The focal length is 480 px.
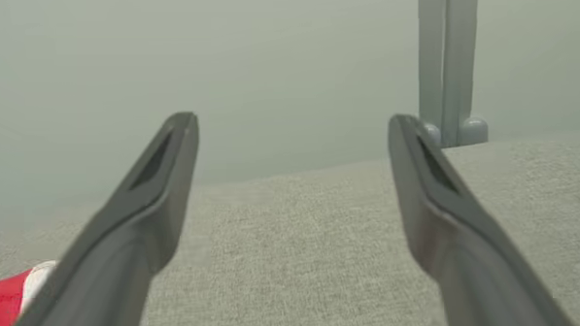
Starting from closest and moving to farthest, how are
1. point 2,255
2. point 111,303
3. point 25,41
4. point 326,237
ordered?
point 111,303
point 326,237
point 2,255
point 25,41

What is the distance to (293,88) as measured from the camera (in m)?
0.626

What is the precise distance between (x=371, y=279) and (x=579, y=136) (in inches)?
9.22

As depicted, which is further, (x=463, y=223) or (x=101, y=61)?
(x=101, y=61)

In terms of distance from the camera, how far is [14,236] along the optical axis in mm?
332

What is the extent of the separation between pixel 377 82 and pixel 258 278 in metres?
0.437

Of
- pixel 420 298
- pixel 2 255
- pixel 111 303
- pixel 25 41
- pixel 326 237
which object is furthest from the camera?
pixel 25 41

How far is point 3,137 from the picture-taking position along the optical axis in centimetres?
61.6

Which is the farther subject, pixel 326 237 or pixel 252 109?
pixel 252 109

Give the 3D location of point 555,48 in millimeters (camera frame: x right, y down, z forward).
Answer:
(357, -155, 635)

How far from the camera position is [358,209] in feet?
0.996

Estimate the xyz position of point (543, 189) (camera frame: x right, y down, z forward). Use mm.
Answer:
(155, 16, 298)

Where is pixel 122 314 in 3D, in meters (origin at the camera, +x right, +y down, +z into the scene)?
(-0.024, 0.022, 0.071)

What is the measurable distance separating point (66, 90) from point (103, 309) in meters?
0.597

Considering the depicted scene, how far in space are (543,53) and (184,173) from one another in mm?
672

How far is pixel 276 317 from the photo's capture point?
0.232 meters

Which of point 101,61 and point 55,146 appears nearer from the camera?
point 101,61

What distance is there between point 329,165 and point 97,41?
35.4cm

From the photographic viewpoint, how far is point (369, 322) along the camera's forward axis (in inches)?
8.78

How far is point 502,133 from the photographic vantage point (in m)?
0.694

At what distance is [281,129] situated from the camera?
0.654m

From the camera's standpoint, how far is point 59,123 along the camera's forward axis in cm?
61.5

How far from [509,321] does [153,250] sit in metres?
0.055
